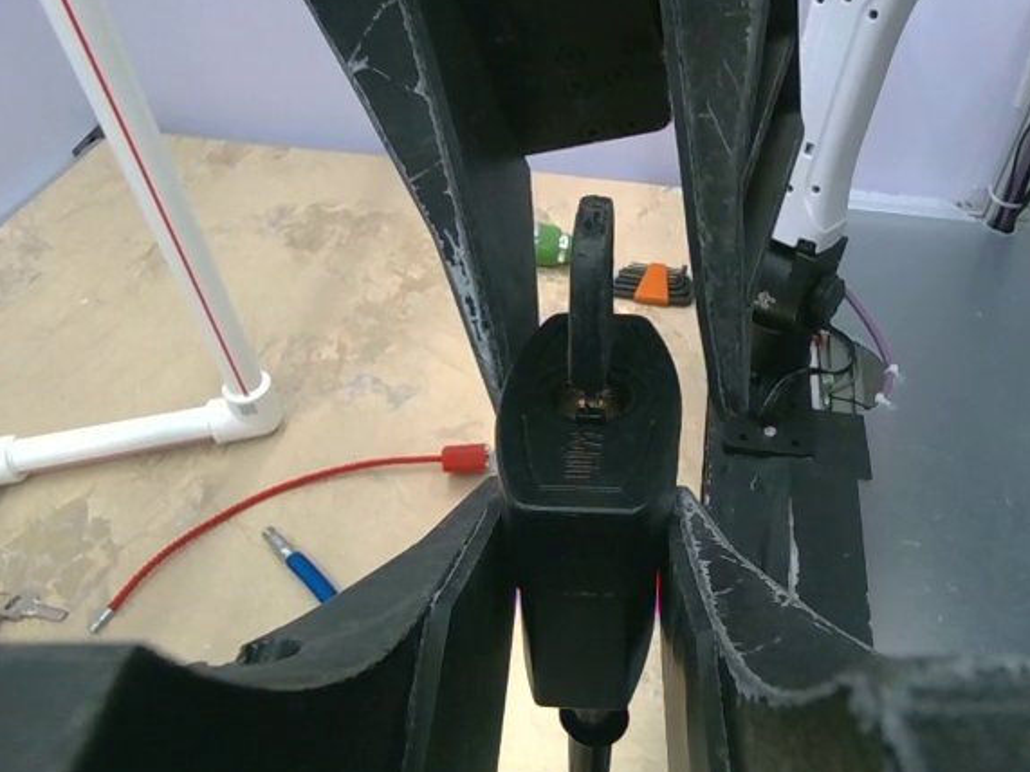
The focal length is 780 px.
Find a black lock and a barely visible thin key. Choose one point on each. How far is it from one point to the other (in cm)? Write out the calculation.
Black lock: at (588, 417), depth: about 11.8 cm
Barely visible thin key: at (20, 606), depth: about 48.2 cm
Gap in the image plane: about 40.3 cm
Depth gap = 48.2 - 11.8 = 36.4 cm
Straight-line distance = sqrt(gap in the image plane^2 + depth gap^2) = sqrt(40.3^2 + 36.4^2) = 54.3 cm
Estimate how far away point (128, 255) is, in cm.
73.2
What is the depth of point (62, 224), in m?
0.759
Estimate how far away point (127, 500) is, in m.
0.541
